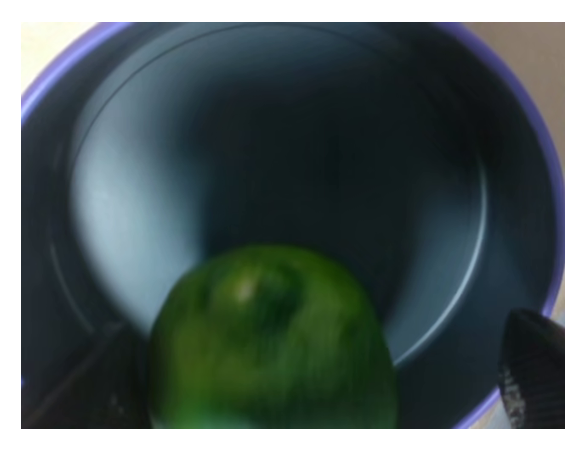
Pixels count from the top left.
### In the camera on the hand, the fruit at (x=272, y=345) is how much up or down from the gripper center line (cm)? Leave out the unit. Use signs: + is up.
+1.2

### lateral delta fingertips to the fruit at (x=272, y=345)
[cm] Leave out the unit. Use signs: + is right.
-0.9

